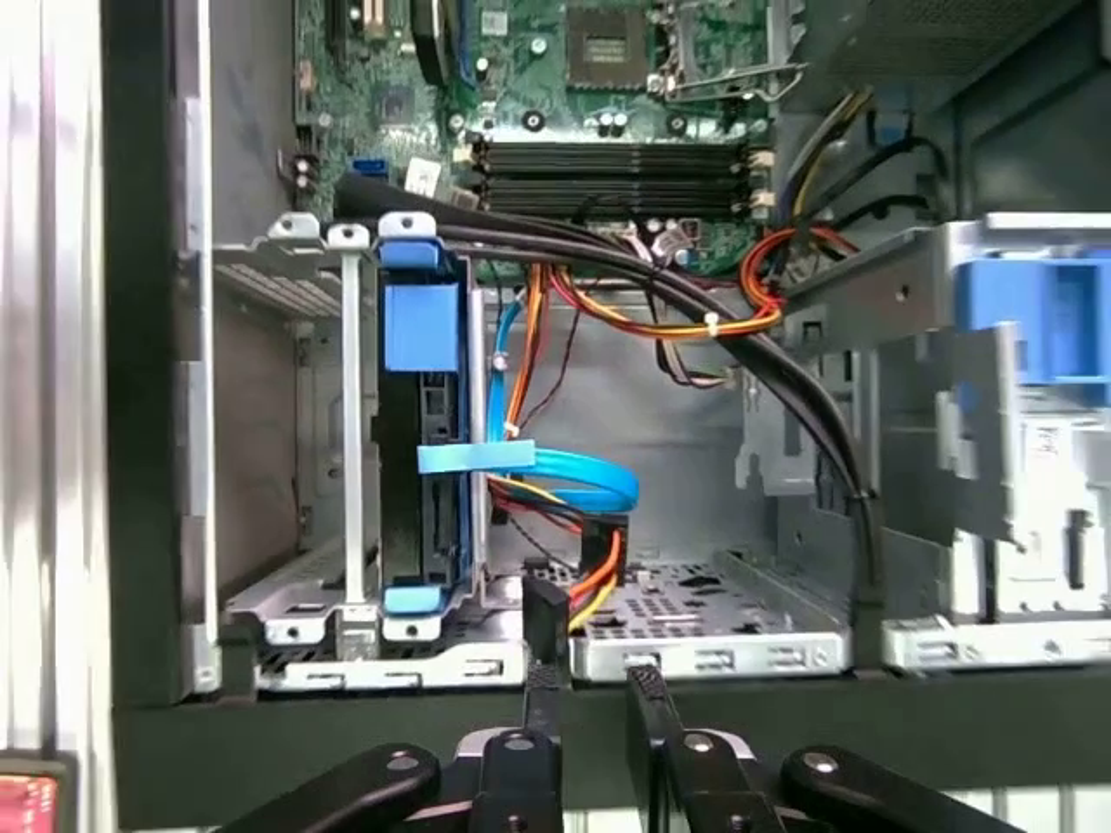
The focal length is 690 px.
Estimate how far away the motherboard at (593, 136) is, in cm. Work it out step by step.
Real span ≈ 24.2 cm
Edge pixels: (299, 136), (769, 136)
Span in pixels = 769 - 299 = 470 px
Depth = focal length × real span / span in pixels = 690 × 24.2 / 470 = 35.5 cm
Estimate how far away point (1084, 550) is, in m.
0.219
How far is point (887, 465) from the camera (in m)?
0.257
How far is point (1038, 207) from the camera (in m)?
0.317
